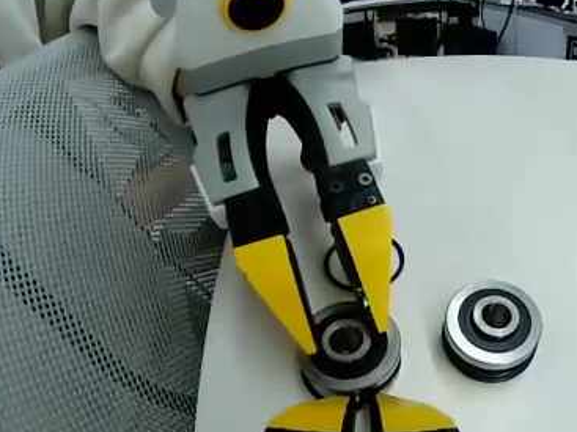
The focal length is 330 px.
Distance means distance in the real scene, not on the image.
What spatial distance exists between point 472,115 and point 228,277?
0.274 metres

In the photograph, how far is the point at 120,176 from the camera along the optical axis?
7.73 inches

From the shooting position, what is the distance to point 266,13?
117 mm

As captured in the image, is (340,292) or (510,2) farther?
(510,2)

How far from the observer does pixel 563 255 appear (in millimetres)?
137

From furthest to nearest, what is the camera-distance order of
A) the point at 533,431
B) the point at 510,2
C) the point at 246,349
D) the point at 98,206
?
the point at 510,2, the point at 98,206, the point at 246,349, the point at 533,431

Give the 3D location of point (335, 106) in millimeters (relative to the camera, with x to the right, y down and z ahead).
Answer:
(20, -50, 146)

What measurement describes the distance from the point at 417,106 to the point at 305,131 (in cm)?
23.3

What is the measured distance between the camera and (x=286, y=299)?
119 millimetres

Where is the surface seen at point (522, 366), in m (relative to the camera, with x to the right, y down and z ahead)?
(0.089, 0.059, 0.096)

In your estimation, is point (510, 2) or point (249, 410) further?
point (510, 2)

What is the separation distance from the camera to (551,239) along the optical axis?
148 mm

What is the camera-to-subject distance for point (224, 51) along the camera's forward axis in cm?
13.1

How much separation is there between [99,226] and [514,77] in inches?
20.18

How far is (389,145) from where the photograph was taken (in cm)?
26.9

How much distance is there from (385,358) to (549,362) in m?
0.074

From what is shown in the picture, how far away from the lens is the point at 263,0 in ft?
0.367

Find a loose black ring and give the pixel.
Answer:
(396, 261)
